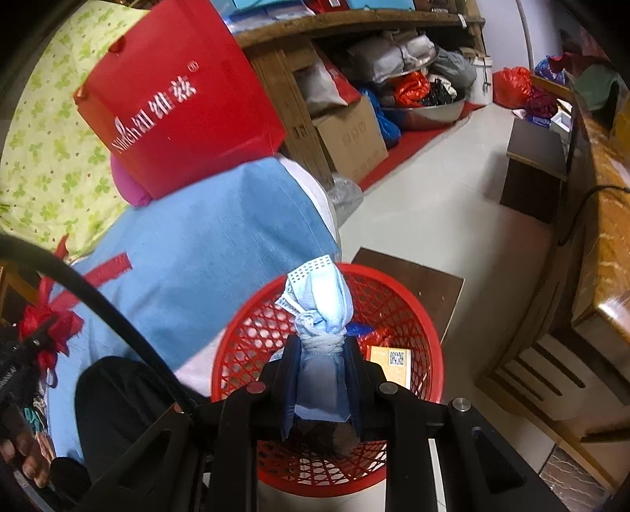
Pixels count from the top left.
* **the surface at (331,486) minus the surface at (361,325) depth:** -0.164 m.
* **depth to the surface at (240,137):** 0.309 m.
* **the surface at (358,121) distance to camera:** 0.737 m.
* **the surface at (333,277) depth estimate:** 0.131 m.
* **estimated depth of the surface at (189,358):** 0.271 m.
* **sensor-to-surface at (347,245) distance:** 0.752 m.
